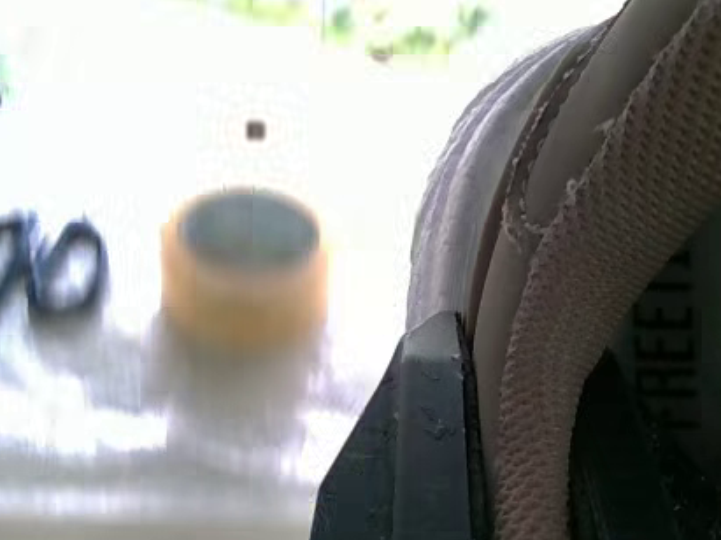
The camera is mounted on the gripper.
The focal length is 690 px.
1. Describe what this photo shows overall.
A close-up of a worn, tan or grey-brown item with textured trim, probably a shoe, fills the right side, with dark gripper parts at the bottom. Behind it, out of focus, a yellowish roll of tape and a dark looped object sit on a bright, shiny white surface. There is a patch of blurry green at the top.
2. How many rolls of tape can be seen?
One
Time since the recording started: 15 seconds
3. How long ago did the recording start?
The recording started 15 seconds ago.
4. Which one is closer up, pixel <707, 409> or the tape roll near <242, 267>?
pixel <707, 409>
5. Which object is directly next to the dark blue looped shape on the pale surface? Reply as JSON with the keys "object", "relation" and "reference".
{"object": "yellowish tape roll", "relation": "next to", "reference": "dark blue looped shape"}
